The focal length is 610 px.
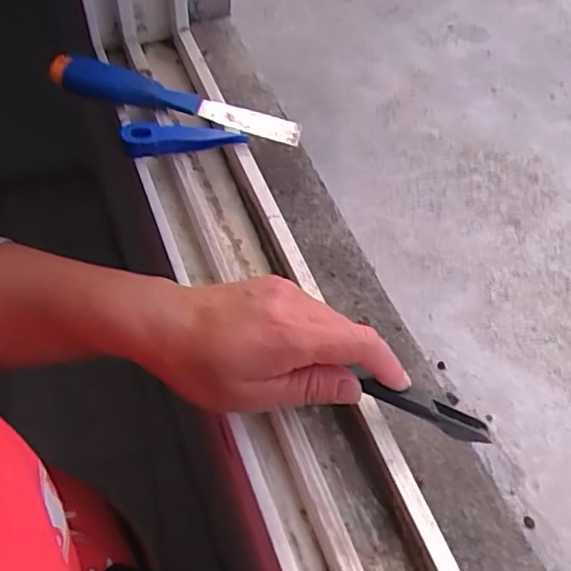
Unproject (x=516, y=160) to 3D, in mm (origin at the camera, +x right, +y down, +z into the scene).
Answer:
(1001, -544, 2651)

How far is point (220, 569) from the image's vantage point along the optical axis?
1.209 meters

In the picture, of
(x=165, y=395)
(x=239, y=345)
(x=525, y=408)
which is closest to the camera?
(x=239, y=345)

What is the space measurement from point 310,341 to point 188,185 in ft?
0.558

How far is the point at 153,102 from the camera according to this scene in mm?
429

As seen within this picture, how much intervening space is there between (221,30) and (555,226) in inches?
99.23

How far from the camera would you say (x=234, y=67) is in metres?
0.511

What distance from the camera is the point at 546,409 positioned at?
225.2cm

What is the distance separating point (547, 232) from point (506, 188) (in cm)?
26.8

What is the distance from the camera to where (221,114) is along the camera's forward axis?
1.450ft

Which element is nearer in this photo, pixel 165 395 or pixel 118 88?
pixel 118 88

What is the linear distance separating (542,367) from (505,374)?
0.182 meters

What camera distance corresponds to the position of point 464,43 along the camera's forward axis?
2.663 meters

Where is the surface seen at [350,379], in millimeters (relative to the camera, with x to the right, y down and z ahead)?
(33, 47, 305)

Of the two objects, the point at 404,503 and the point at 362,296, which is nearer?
the point at 404,503

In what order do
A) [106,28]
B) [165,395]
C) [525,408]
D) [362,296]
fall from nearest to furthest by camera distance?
[362,296] → [106,28] → [165,395] → [525,408]

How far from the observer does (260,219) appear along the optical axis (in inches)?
16.14

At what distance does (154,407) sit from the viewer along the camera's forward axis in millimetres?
1207

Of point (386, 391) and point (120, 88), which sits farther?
point (120, 88)

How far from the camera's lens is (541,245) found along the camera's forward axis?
269.9cm

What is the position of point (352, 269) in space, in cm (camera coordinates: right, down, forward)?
(4.6, -1.1, 41.8)

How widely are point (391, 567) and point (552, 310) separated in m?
2.357

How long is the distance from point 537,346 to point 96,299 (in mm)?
2370
